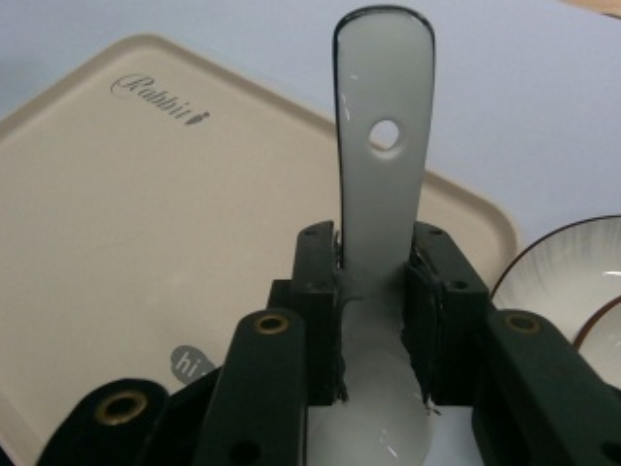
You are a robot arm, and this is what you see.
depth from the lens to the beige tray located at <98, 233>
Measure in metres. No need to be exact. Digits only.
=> 0.29
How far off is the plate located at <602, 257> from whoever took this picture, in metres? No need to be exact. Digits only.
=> 0.22
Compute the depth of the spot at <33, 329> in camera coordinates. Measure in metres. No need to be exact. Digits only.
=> 0.26
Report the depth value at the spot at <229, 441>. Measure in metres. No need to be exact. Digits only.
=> 0.05
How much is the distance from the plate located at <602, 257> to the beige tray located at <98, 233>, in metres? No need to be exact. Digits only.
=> 0.31
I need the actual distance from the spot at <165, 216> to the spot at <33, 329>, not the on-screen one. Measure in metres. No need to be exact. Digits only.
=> 0.10
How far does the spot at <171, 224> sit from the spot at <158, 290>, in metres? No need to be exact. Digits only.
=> 0.05
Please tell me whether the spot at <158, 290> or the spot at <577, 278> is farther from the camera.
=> spot at <158, 290>
